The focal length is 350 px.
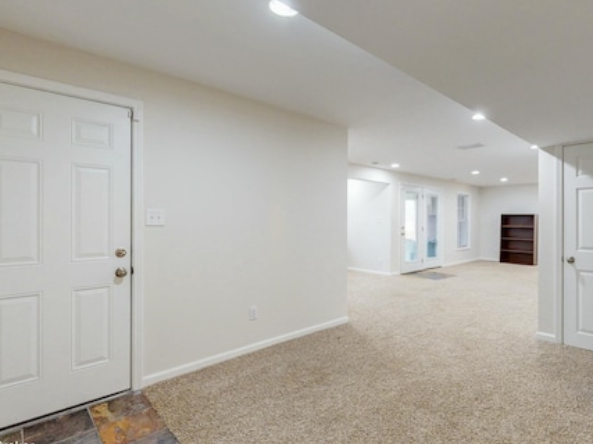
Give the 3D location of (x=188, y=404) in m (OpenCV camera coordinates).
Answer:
(-0.70, 1.22, 2.49)

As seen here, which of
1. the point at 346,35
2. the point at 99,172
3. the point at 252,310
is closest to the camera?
the point at 346,35

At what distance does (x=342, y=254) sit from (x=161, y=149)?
221 cm

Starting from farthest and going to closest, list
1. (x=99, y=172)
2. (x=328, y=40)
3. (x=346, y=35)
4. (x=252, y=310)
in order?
(x=252, y=310) → (x=99, y=172) → (x=328, y=40) → (x=346, y=35)

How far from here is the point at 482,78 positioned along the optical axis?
180 centimetres

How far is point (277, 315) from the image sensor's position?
3.52 m

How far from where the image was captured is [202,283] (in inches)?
119

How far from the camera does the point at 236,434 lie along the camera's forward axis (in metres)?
2.11

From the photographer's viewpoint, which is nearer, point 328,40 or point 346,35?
point 346,35

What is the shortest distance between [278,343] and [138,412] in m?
1.35

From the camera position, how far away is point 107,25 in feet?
7.05

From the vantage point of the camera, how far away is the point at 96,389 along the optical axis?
102 inches

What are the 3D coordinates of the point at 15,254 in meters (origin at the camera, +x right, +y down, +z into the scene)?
(-1.65, 0.19, 2.37)

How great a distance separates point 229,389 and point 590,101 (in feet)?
10.5

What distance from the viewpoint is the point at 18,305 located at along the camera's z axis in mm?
2376

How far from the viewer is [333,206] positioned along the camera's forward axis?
3.98m

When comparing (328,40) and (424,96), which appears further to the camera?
(424,96)

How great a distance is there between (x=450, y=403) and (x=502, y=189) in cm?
910

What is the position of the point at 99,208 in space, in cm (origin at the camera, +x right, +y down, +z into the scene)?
(-131, -9, 260)

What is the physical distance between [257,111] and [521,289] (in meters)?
5.40

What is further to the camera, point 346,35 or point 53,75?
point 53,75

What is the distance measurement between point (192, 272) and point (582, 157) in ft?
12.2

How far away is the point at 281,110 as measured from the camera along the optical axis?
347 centimetres
